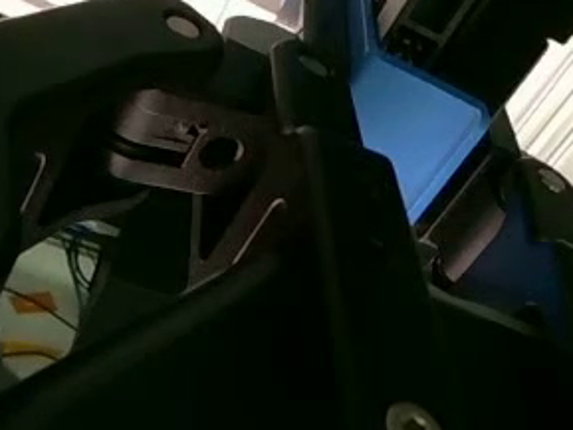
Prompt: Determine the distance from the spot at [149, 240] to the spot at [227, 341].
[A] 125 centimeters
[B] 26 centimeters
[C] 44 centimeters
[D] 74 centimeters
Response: [A]

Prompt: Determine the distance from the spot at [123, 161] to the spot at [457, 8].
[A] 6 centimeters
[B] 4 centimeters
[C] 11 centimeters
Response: [A]

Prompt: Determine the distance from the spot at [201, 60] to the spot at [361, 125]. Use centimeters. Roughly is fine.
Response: 4 centimeters.

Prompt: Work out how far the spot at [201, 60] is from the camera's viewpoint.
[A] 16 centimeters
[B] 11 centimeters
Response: [B]

